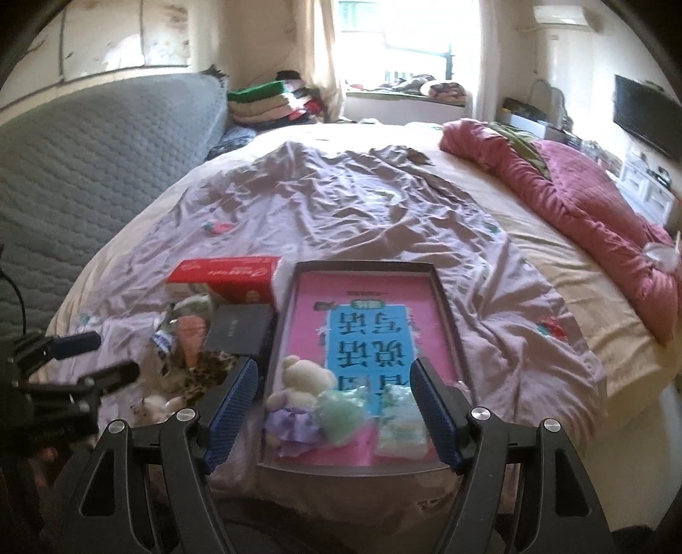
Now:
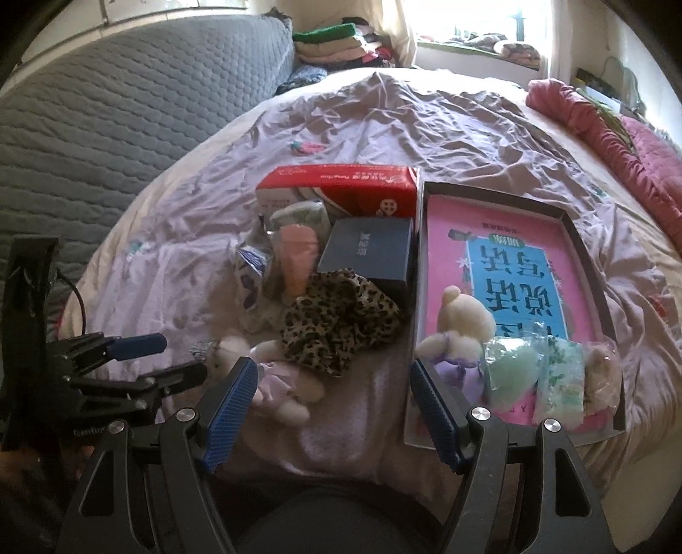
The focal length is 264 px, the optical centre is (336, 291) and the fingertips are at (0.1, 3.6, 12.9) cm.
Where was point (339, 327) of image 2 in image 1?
[218, 387]
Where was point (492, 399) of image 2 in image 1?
[329, 435]
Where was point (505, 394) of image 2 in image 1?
[335, 432]
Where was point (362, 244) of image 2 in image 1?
[231, 328]
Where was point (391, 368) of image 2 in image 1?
[259, 415]
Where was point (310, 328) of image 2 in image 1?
[199, 388]
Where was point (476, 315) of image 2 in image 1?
[308, 376]
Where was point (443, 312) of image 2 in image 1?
[284, 375]
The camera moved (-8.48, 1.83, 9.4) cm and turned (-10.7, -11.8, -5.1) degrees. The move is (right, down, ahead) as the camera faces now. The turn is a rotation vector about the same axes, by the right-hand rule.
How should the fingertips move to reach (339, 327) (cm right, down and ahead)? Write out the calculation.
In image 1: (218, 387)
Lens distortion: too large to triangulate
Depth by eye ≈ 21.1 cm
Right of the camera = (x − centre x) × depth / focal length = (339 − 336) × 21.1 / 264 = 0.2 cm
Down from the camera = (y − centre y) × depth / focal length = (327 − 291) × 21.1 / 264 = 2.9 cm
From the fingertips = (right, down, depth) − fingertips = (0.2, 2.9, 21.1) − (0.1, 3.6, 12.9) = (0.1, -0.7, 8.2) cm
Between the fingers? no
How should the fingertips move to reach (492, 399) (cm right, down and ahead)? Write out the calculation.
In image 1: (329, 435)
Lens distortion: too large to triangulate
Depth by eye ≈ 15.4 cm
Right of the camera ≈ 11.3 cm
Down from the camera ≈ 7.7 cm
From the fingertips = (right, down, depth) − fingertips = (11.3, 7.7, 15.4) − (0.1, 3.6, 12.9) = (11.2, 4.1, 2.5) cm
Between the fingers? no
